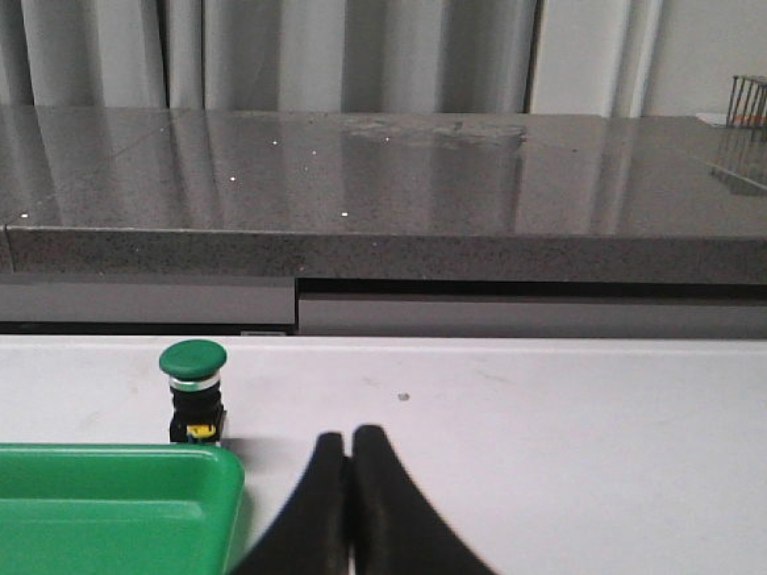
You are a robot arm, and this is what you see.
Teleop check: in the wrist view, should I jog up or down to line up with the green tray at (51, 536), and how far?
17.2 centimeters down
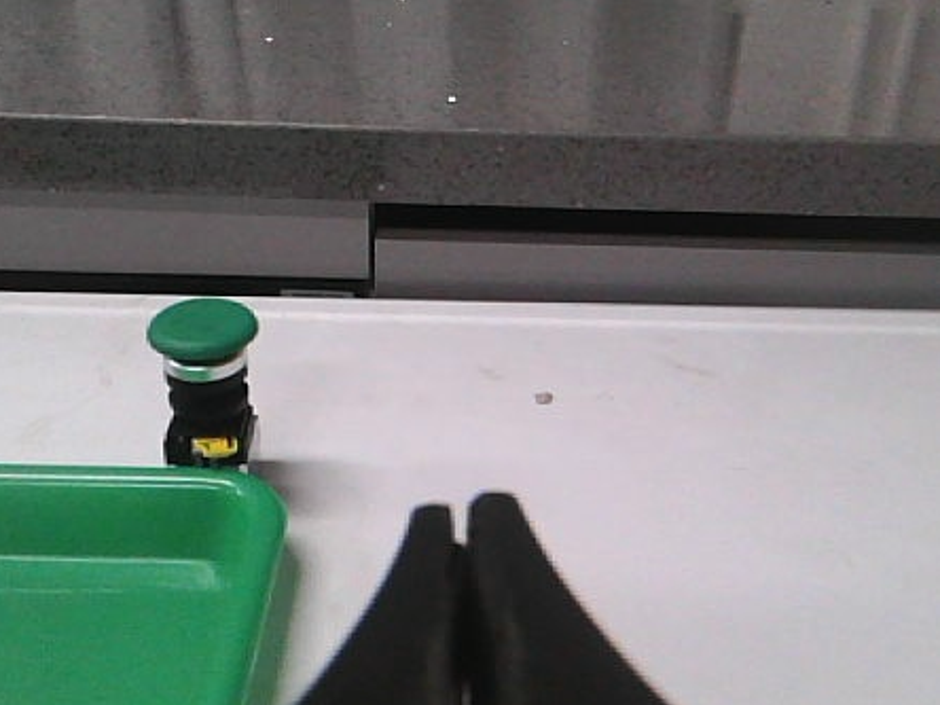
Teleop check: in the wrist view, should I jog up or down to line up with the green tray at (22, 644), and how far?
15.4 centimeters down
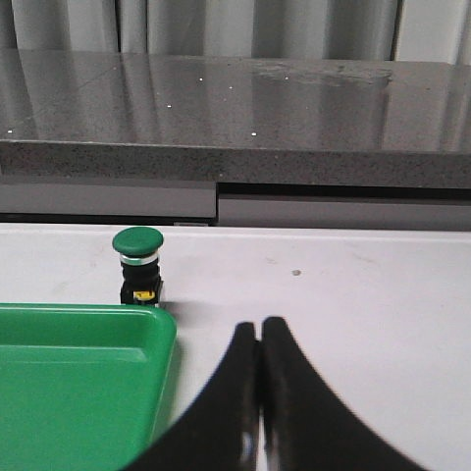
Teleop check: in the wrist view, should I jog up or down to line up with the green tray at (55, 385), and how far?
15.4 centimeters down
